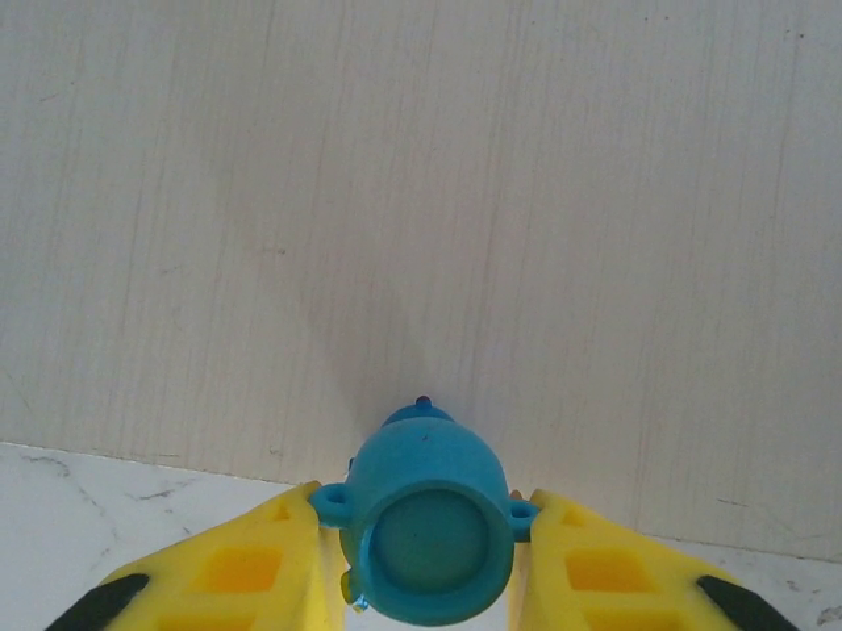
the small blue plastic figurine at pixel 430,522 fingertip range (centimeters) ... 1.0
